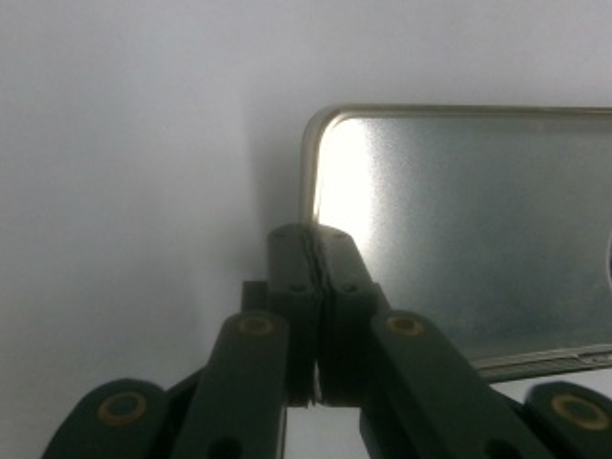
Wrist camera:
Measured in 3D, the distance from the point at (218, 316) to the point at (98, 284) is 0.04 metres.
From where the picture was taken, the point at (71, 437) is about 0.05 metres away.
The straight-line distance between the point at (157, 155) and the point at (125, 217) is 0.02 metres.
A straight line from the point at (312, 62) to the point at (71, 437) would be 0.11 metres long.
